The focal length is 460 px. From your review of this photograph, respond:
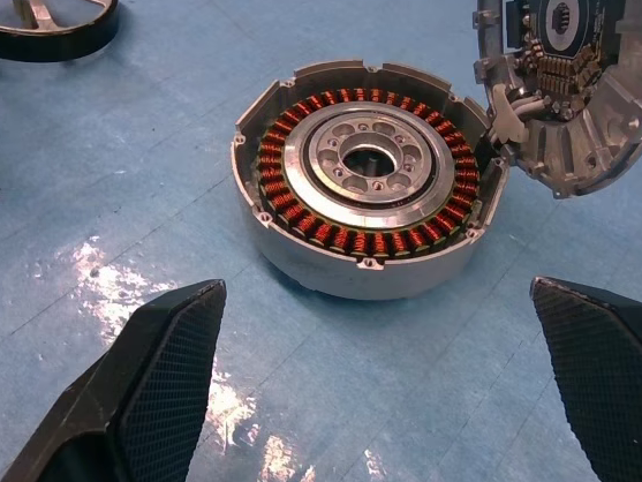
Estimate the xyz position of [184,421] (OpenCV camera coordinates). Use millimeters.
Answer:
(-23, 30, 77)

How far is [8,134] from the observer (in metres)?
0.208

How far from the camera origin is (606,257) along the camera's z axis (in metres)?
0.205

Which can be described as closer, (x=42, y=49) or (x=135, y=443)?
(x=135, y=443)

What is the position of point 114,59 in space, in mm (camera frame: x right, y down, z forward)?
(-109, -96, 244)

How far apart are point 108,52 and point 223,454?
213mm

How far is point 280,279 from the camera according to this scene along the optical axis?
0.588 feet

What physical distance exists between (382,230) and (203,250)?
0.232 ft

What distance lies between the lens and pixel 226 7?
11.03 inches

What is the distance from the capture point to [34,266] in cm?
17.1

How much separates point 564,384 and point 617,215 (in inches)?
6.63

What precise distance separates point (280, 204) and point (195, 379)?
3.60 inches

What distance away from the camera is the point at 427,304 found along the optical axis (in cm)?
18.0

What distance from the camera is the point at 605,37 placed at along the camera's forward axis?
122mm

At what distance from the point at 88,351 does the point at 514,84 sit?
0.576ft

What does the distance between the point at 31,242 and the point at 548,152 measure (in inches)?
7.53

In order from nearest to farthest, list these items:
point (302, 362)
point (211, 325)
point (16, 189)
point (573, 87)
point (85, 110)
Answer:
point (211, 325) < point (573, 87) < point (302, 362) < point (16, 189) < point (85, 110)

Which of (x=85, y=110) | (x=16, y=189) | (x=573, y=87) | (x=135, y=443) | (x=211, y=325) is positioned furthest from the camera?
(x=85, y=110)

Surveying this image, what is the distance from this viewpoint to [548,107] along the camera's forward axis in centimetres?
15.2

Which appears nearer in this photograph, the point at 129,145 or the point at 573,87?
the point at 573,87

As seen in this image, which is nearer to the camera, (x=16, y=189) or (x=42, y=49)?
(x=16, y=189)

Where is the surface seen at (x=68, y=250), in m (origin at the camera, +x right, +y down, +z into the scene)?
(-0.097, 0.004, 0.177)

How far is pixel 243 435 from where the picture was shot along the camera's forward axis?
0.485 ft
